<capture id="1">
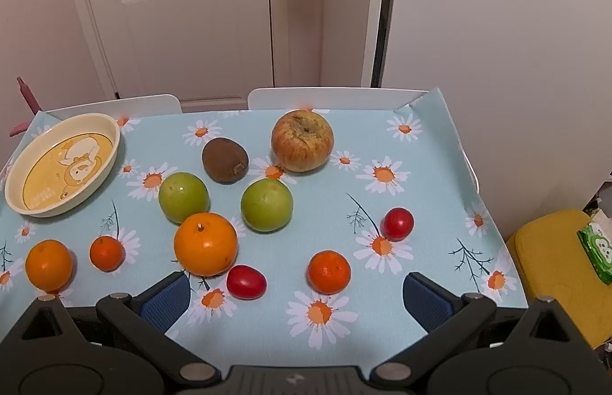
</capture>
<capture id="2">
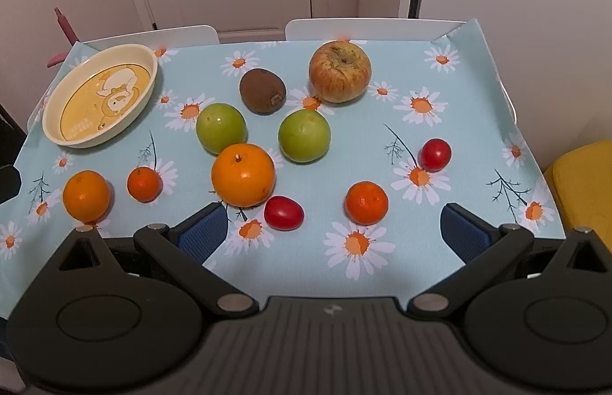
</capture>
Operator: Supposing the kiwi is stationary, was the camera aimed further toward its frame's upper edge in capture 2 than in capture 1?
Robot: no
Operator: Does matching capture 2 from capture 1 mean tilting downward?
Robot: yes
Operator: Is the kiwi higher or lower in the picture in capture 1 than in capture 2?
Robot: lower
